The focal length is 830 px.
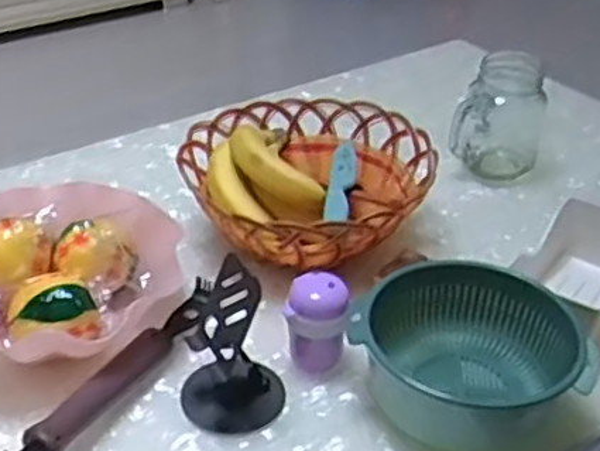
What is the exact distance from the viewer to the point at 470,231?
0.876 metres

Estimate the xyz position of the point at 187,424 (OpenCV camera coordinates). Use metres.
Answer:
(-0.087, 0.153, 0.634)

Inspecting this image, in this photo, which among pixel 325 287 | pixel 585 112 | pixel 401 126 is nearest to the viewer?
pixel 325 287

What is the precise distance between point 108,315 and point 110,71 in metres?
2.060

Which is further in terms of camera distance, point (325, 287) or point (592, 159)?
point (592, 159)

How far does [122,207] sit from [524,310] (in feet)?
1.167

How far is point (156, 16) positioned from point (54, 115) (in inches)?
18.62

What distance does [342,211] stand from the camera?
74.9 centimetres

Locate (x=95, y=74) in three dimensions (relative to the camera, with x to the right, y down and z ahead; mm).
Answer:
(-638, -470, 2598)

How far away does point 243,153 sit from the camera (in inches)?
30.91

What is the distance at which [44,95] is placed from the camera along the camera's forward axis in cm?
245.8

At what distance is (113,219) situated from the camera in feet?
2.379

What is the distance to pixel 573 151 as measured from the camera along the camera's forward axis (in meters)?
1.001

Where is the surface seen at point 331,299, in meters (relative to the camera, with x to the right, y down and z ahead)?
(0.024, 0.058, 0.650)

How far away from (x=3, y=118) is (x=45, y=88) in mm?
162

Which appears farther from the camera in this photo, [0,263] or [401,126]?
[401,126]

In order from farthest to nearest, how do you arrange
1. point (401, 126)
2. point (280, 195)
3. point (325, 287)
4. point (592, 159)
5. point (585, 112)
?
1. point (585, 112)
2. point (592, 159)
3. point (401, 126)
4. point (280, 195)
5. point (325, 287)

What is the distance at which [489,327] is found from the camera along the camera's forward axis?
694 mm

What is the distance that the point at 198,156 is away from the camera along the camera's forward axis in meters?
0.831

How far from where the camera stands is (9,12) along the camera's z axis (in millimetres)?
2272

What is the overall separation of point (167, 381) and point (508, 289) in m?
0.292

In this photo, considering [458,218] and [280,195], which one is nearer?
[280,195]

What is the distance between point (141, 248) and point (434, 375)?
0.276 metres
